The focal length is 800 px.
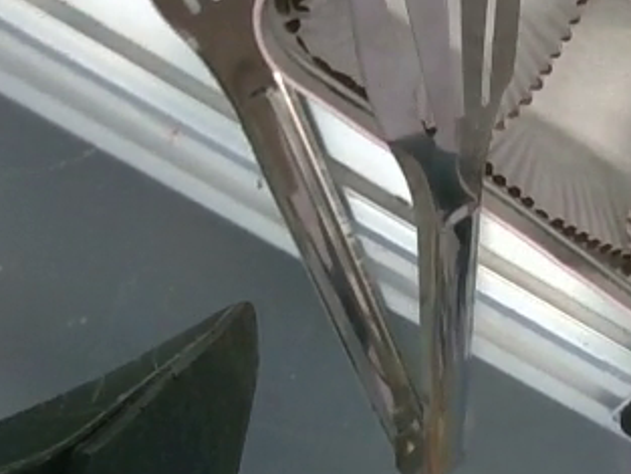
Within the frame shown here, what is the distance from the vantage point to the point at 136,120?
0.979 feet

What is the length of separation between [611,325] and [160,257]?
0.596ft

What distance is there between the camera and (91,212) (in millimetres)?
332

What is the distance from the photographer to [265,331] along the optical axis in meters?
0.344

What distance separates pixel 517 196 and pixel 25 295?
240mm

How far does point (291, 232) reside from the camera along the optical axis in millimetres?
300

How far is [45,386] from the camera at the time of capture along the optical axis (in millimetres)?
413

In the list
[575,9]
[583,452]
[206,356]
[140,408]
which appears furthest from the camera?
[583,452]

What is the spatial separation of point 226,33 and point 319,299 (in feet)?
0.383

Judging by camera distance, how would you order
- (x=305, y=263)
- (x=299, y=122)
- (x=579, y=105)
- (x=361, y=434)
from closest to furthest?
(x=579, y=105), (x=299, y=122), (x=305, y=263), (x=361, y=434)

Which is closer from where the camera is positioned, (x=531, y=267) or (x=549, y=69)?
(x=549, y=69)

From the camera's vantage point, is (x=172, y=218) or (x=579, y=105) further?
(x=172, y=218)

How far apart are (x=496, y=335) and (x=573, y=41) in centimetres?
13.6

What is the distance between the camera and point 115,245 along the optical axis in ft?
1.114

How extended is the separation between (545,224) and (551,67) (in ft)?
0.154

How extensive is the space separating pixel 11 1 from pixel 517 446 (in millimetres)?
262

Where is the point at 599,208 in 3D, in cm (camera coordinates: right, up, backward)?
(8.5, 0.9, -22.9)

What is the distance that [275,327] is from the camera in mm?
341

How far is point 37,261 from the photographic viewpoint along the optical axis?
0.359 metres

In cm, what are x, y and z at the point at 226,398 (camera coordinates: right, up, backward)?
(-1.4, -2.6, -13.4)

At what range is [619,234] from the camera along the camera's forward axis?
230mm

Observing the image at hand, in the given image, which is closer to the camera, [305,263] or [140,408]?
[140,408]

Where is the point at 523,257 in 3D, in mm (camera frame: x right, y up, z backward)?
(76, -7, -282)
